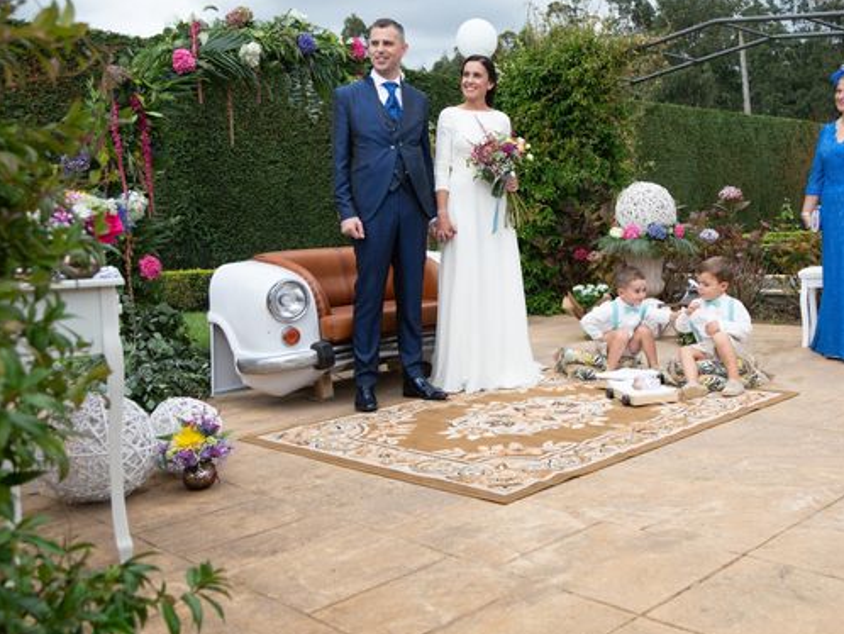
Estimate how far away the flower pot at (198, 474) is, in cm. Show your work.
Edge pixels: (182, 476), (218, 476)
Real size ~ 12.2 cm
Size in the image = 218 - 182 = 36 px
Focal length ~ 890 px
Depth = focal length * real size / size in the image = 890 * 12.2 / 36 = 301.6 cm
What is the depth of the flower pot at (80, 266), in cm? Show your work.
Edge pixels: (58, 266), (103, 264)
Real size ~ 5.9 cm
Size in the image = sqrt((103 - 58)**2 + (266 - 264)**2) = 45 px
Depth = focal length * real size / size in the image = 890 * 5.9 / 45 = 116.7 cm
